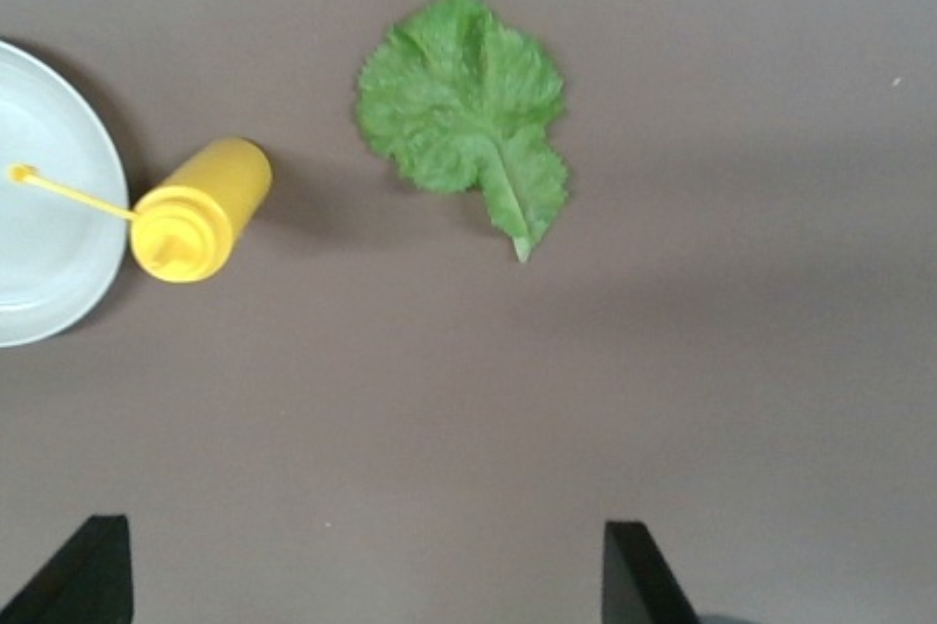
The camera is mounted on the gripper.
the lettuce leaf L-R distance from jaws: Right by 3.1 centimeters
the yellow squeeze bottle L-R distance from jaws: Left by 9.5 centimeters
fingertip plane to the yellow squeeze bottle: 20.8 centimeters
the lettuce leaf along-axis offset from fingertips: 33.1 centimeters
